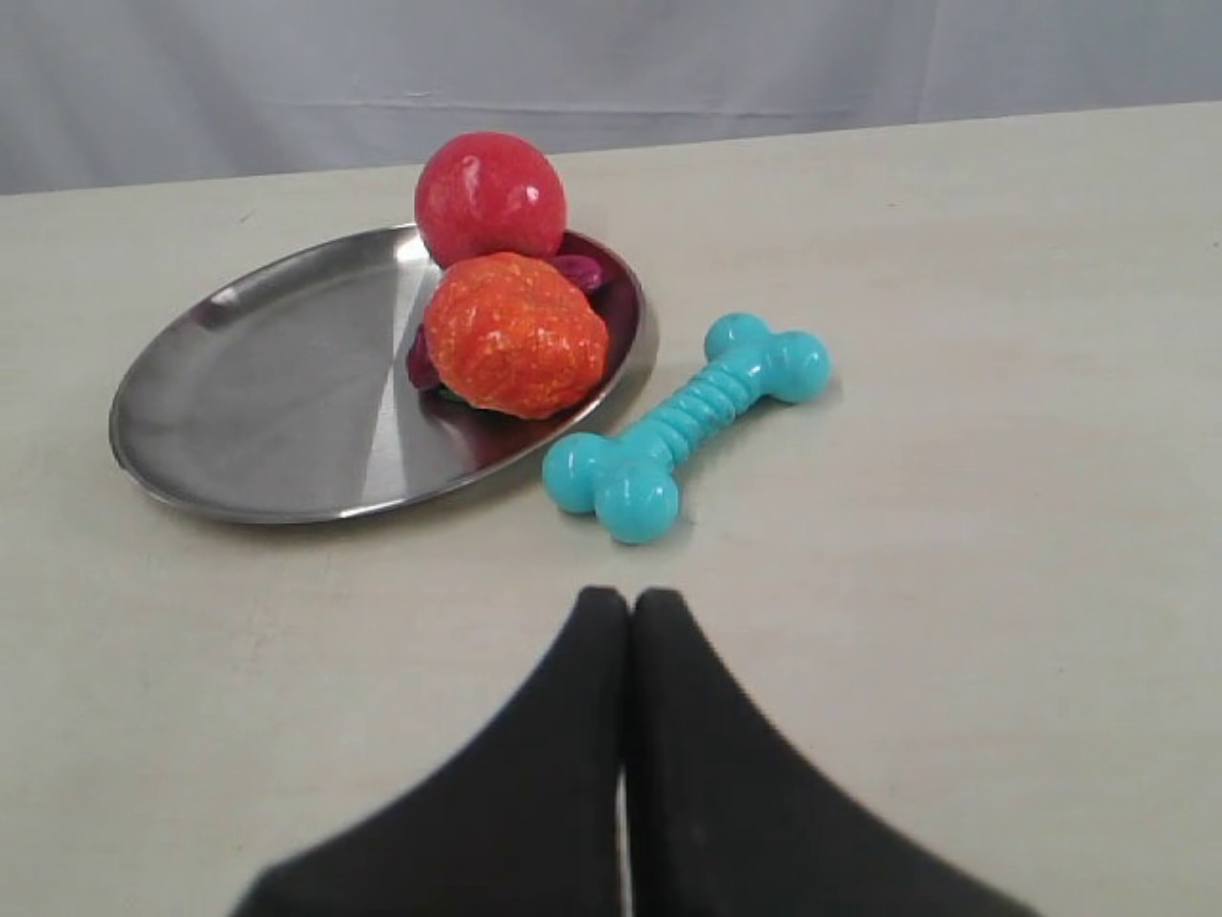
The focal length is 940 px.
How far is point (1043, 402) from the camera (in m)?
0.39
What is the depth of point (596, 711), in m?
0.09
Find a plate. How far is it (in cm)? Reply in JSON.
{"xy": [273, 411], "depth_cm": 46.1}
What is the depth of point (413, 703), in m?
0.32
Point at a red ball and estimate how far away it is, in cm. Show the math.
Pixel: (489, 191)
Endpoints: (414, 204), (562, 189)
Apparent size = sqrt((562 - 414)^2 + (204 - 189)^2) = 149 px
Physical size: about 7.9 cm
Depth = focal length * physical size / apparent size = 940 * 7.9 / 149 = 49.8 cm
